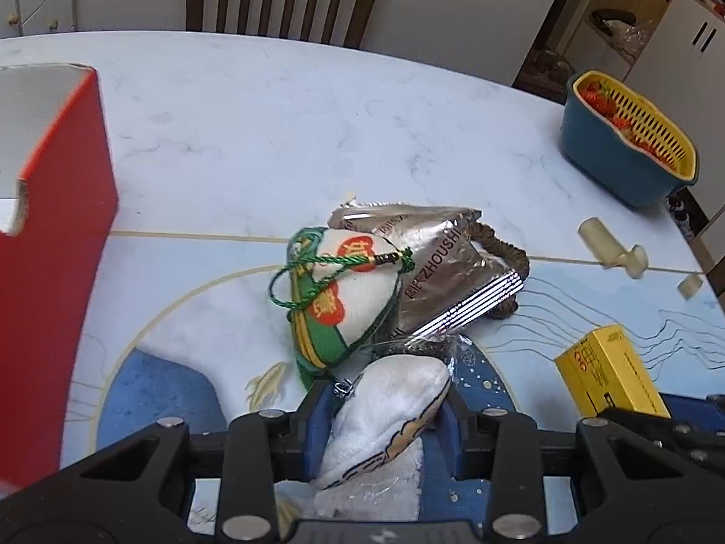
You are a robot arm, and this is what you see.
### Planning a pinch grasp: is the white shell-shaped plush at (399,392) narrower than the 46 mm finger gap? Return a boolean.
true

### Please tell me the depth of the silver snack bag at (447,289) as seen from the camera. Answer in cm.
It's 25.7 cm away.

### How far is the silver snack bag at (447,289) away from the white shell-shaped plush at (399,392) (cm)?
Roughly 13.6 cm in a straight line.

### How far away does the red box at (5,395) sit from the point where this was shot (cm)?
Somewhere near 13.3 cm.

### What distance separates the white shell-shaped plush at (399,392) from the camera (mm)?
The depth is 127 mm.

